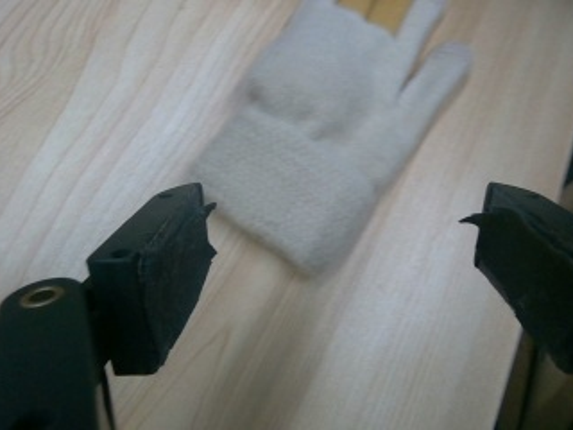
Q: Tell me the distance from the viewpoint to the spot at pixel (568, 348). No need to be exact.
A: approx. 7 centimeters
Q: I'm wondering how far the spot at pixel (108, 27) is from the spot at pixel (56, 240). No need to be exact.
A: approx. 11 centimeters
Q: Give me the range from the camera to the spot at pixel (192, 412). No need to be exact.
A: approx. 16 centimeters
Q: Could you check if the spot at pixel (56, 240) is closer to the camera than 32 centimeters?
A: yes
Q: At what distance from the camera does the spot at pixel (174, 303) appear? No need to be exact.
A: approx. 9 centimeters
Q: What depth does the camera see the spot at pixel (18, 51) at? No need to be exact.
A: approx. 20 centimeters
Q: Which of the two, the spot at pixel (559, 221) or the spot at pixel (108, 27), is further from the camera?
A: the spot at pixel (108, 27)
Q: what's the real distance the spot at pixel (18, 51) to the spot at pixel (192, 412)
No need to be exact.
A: approx. 19 centimeters
